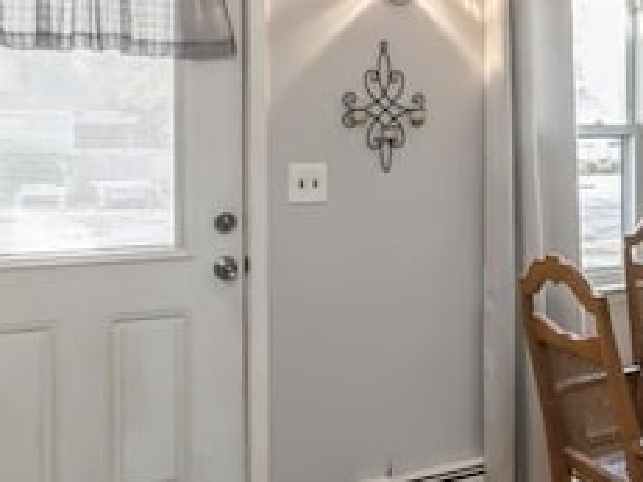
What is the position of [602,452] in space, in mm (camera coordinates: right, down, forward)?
(731, 546, 2274)

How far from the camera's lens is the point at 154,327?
2.84 meters

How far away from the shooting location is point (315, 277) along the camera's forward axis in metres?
2.97

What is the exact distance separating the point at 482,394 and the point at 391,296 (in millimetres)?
511

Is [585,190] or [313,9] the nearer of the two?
[313,9]

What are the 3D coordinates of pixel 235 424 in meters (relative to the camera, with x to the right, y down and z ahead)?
(-0.25, 0.56, 2.94)

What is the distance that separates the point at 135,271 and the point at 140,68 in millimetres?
604

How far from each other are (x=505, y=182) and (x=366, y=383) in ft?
2.73

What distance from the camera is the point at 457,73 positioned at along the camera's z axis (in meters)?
3.09

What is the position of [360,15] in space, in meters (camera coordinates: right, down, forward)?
(0.14, -0.76, 2.94)

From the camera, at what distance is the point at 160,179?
2801mm

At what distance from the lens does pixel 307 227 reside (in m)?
2.94

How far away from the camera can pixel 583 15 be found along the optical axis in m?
3.41

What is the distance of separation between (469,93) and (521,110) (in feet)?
0.65

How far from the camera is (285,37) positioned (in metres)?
2.85

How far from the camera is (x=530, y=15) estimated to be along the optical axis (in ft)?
10.0

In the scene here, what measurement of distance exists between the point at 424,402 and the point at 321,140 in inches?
38.8

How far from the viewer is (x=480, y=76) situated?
3114 mm

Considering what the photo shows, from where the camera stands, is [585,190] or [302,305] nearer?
[302,305]

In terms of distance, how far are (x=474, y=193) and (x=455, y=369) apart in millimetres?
627
